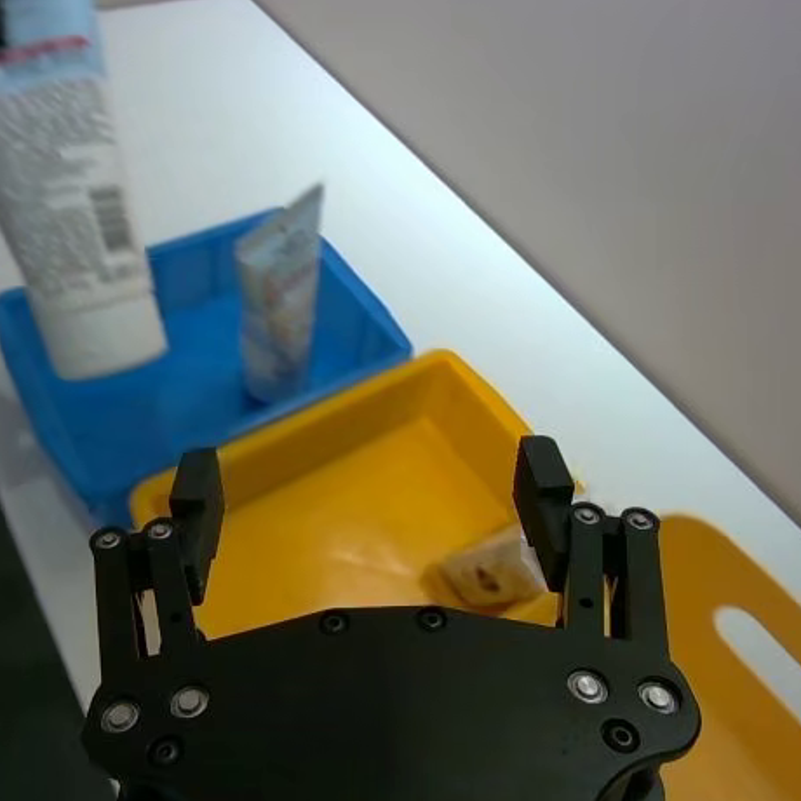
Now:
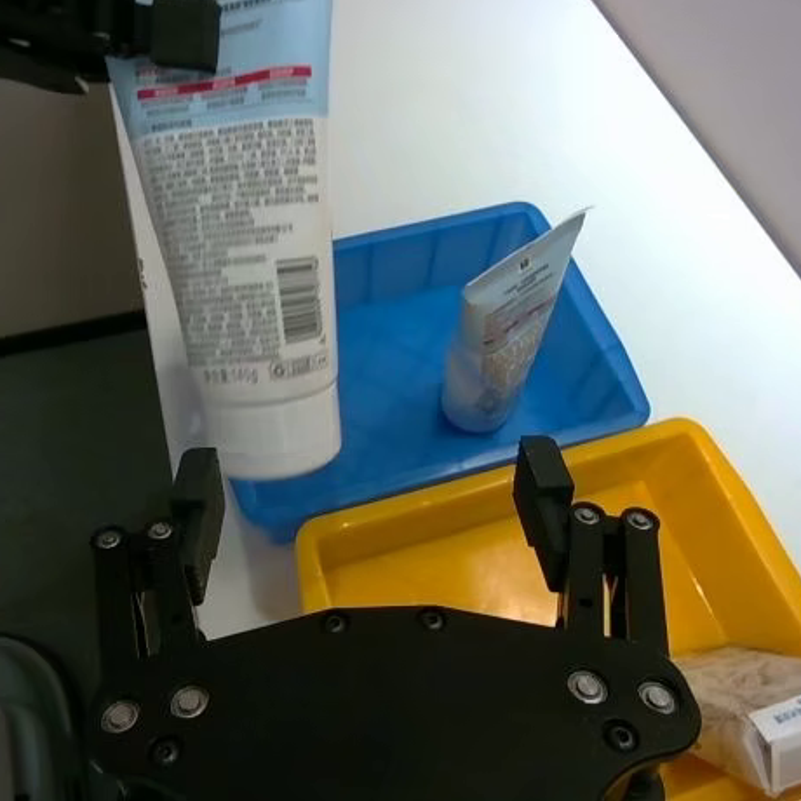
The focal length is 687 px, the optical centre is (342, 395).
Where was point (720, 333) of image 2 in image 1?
[462, 298]
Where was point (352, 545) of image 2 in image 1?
hidden
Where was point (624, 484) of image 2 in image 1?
[409, 420]
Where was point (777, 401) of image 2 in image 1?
[513, 341]
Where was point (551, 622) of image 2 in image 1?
[372, 540]
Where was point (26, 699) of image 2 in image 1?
out of view
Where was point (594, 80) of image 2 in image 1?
[328, 119]
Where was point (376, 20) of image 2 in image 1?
[131, 84]
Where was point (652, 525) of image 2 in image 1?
on the gripper
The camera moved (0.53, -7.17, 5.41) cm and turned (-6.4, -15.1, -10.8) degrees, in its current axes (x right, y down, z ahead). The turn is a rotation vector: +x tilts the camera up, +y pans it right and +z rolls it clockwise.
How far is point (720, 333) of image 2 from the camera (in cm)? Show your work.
Same point in image 1: (462, 298)
Lens distortion: small
With the camera's turn undone = (462, 298) rotated by (6.4, 15.1, 10.8) degrees = (693, 251)
Shift in y = 251 - 333 = -82 px
Pixels from centre = 251 - 395 = -144 px
Depth = (focal length * move down - pixels from centre * move ahead) / shift = (687 * (-7.17) - (-144) * 5.41) / (-82) = (-4925.79 - (-779.04)) / (-82) = -4146.75 / (-82) = 50.6 cm
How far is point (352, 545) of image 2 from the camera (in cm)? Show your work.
Same point in image 1: hidden, so can't triangulate
Depth ≈ 38.3 cm
